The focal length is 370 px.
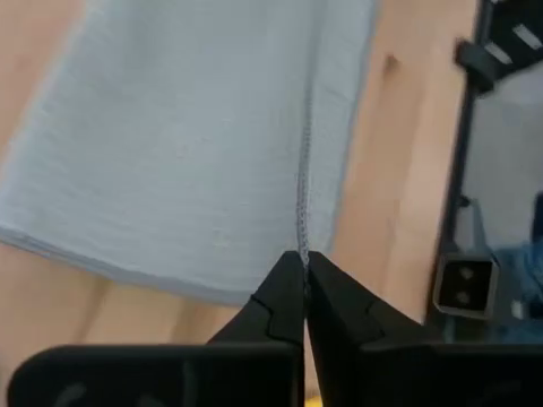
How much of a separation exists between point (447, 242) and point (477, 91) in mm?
155

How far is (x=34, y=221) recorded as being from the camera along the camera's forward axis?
0.183 m

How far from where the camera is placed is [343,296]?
0.075 m

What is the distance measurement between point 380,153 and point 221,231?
14.2cm

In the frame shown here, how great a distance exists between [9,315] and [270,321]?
16.9 cm

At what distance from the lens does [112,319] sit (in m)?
0.191

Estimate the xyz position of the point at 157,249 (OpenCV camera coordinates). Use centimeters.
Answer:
(-6.4, 2.6, 20.6)

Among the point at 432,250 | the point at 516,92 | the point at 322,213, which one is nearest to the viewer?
the point at 322,213

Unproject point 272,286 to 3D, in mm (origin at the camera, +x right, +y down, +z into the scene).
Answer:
(0, 18, 81)

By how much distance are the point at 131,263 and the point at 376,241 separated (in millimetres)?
169

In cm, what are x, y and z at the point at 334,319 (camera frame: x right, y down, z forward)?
(1.2, 2.3, 7.1)

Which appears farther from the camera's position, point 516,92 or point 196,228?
point 516,92

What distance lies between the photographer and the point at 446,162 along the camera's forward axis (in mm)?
313

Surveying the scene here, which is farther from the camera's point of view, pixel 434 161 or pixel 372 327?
pixel 434 161

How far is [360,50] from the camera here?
290mm

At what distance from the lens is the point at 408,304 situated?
0.902 feet

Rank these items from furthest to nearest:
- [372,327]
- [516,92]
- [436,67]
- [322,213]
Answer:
1. [516,92]
2. [436,67]
3. [322,213]
4. [372,327]

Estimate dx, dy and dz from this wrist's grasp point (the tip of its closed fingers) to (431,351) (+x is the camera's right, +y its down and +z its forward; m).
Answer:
(0.007, -0.004, -0.071)

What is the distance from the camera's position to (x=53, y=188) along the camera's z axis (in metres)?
0.188

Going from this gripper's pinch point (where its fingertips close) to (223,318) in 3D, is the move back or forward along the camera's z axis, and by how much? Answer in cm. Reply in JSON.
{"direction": "forward", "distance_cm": 10.6}

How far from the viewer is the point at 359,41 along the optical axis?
0.291m

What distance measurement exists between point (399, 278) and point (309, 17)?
0.680ft

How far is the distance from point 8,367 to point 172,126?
0.148 meters

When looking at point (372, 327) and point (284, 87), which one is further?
point (284, 87)

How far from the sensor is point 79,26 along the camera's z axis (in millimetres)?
204

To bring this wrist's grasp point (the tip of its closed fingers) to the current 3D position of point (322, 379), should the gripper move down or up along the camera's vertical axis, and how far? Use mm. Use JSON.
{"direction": "down", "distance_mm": 20}

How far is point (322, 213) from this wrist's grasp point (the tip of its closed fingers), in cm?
14.7
